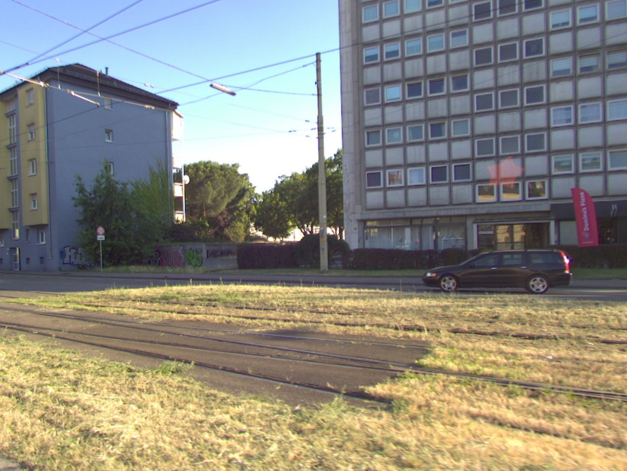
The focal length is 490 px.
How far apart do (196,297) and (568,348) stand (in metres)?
9.71

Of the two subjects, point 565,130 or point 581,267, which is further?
point 565,130

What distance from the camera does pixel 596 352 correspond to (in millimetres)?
6795

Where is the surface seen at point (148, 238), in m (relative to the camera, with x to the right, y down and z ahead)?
(-12.61, 0.23, 36.36)

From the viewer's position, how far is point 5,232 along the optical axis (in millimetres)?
41620

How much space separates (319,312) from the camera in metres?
11.3

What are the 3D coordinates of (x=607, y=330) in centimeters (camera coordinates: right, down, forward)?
(468, 150, 865)

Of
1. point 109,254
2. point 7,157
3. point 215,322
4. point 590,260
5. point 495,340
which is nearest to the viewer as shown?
point 495,340

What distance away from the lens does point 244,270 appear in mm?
29489

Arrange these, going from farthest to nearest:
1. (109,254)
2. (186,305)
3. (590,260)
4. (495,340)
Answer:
(109,254), (590,260), (186,305), (495,340)

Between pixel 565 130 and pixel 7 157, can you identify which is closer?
pixel 565 130

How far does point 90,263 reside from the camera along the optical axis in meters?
36.6

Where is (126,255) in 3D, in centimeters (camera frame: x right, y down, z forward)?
(-1424, 148, 3605)

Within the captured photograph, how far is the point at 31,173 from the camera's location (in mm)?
38368

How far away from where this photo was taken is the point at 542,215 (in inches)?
1343

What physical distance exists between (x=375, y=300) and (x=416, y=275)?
11665mm

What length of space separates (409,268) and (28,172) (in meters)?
31.2

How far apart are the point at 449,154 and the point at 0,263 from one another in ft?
130

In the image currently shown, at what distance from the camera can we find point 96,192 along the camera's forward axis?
116 feet

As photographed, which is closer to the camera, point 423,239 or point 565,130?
point 565,130

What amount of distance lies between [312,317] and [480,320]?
3.19 meters

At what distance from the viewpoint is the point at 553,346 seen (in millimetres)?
7363

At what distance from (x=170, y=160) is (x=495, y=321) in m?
42.2
